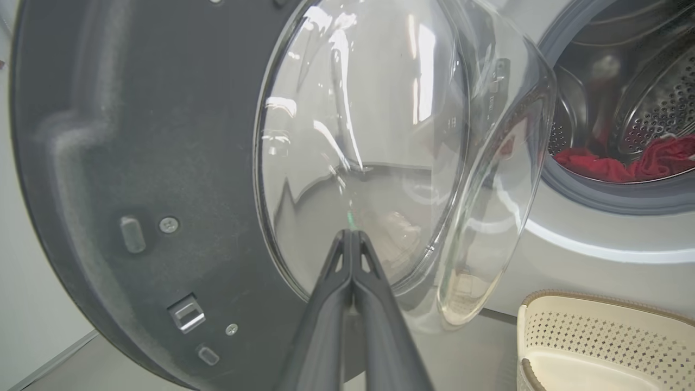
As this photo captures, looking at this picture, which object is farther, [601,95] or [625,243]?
[601,95]

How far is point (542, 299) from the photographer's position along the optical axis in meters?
0.490

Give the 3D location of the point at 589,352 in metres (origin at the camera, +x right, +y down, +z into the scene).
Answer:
(0.457, 0.274, 0.477)

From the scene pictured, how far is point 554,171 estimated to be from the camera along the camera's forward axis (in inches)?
15.87

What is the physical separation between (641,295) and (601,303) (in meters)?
0.058

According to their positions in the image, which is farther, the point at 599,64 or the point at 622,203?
the point at 599,64

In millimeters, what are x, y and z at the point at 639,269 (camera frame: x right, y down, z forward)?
(463, 98, 396)

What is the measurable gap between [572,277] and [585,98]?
0.409 m

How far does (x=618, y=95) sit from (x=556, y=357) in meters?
0.550

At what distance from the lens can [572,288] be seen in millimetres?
467

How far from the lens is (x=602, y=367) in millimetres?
458

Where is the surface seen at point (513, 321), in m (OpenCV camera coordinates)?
(0.344, 0.237, 0.539)

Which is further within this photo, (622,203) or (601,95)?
(601,95)

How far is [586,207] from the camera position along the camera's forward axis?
0.407m

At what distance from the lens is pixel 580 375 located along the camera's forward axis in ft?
1.489

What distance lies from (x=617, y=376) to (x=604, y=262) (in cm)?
21.5

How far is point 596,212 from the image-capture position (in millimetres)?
403

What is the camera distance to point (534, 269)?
48.6 cm

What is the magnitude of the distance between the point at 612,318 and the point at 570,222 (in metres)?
0.197

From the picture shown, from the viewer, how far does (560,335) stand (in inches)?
19.67

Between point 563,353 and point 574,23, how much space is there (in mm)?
559
